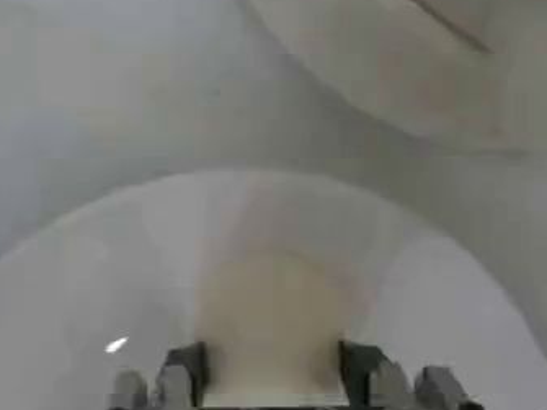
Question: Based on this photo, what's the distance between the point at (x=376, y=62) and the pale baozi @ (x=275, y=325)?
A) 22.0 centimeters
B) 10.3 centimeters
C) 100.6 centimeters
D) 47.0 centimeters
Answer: B)

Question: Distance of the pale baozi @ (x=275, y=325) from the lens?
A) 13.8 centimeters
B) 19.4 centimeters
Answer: B)

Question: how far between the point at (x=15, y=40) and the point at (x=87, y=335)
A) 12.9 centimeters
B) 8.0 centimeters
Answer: A)

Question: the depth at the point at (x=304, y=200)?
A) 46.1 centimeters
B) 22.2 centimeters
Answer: B)

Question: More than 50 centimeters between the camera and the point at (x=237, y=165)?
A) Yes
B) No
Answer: B)

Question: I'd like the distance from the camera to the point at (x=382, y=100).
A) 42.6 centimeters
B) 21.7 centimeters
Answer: B)

